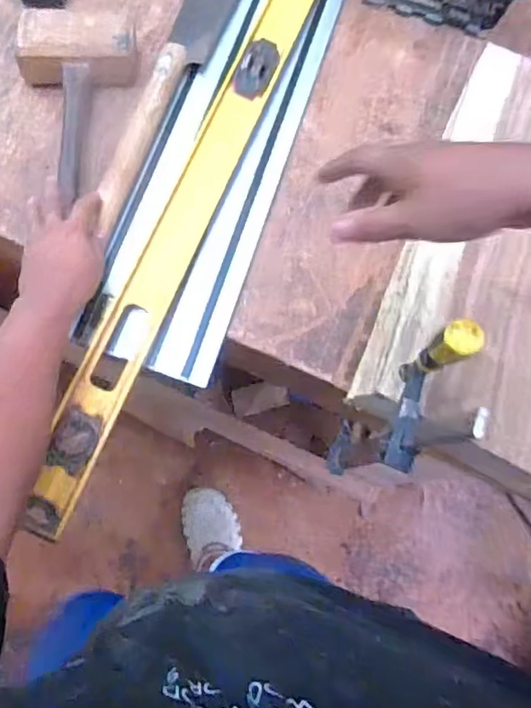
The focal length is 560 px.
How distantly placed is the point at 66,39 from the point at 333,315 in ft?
1.518

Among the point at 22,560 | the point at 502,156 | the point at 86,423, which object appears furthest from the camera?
the point at 22,560

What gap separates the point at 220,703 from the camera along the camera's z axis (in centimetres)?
25.3

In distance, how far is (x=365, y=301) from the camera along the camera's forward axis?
0.663 metres

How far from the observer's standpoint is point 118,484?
1.375 m

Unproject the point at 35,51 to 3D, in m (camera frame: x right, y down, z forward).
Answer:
(-0.283, -0.372, 0.618)

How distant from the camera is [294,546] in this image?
1.395 meters

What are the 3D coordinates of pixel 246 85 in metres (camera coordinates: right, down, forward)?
(-0.030, -0.337, 0.685)

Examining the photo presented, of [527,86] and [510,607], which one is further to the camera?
[510,607]

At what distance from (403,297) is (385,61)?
36.5 cm

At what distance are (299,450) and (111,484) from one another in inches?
18.70

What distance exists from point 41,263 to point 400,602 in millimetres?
1224

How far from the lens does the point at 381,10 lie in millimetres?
780

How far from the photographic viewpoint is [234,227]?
2.157 feet

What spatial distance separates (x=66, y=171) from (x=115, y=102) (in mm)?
147

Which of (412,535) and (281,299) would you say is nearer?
(281,299)

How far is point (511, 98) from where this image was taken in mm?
686

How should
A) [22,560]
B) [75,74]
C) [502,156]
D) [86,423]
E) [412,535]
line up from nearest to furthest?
[502,156], [86,423], [75,74], [22,560], [412,535]

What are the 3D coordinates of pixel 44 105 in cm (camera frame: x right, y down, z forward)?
(-29.2, -32.8, 67.1)

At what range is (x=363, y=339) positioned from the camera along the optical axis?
650mm

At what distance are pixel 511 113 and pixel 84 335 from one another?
0.539 metres

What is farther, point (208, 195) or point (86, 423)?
point (208, 195)

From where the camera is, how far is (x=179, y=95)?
69.5 cm
